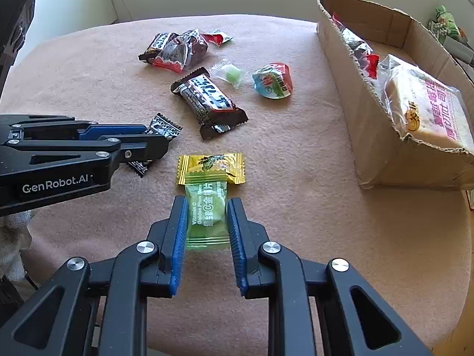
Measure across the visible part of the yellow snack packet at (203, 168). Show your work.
True size ≈ 4.8 cm
Edges: (177, 169), (244, 168)
Size in the image = √((244 − 177)² + (169 − 168)²) = 67 px
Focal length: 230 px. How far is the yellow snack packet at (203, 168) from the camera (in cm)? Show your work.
Depth = focal length × true size ÷ size in the image = 230 × 4.8 ÷ 67 = 16.5 cm
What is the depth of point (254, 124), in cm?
18.9
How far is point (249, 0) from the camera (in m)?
0.623
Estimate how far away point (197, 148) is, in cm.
18.0
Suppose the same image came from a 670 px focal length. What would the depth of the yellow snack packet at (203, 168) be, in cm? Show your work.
Depth = focal length × true size ÷ size in the image = 670 × 4.8 ÷ 67 = 48.0 cm
